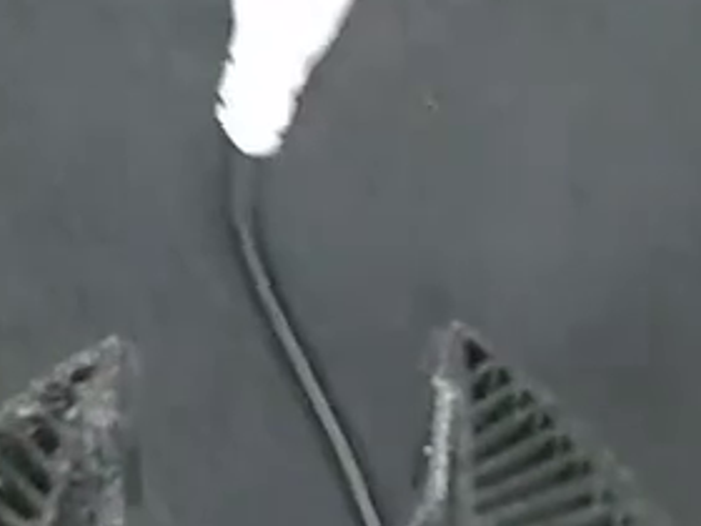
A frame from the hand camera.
From the lens, the white two-prong plug at (286, 21) is about 0.184 m away.
The depth at point (599, 397) is 0.233 m.
Measured point to point, the white two-prong plug at (286, 21) and point (374, 189) are 0.040 m apart.
The estimated distance from point (637, 76) to point (539, 447) is 0.124 m.
Point (539, 447) is at a depth of 0.110 m.
Point (73, 442) lies at roughly 0.110 m from the camera.
The real-world distance between point (48, 459) and point (612, 444) is approximately 0.154 m.
The depth of point (637, 76) is 0.216 m.
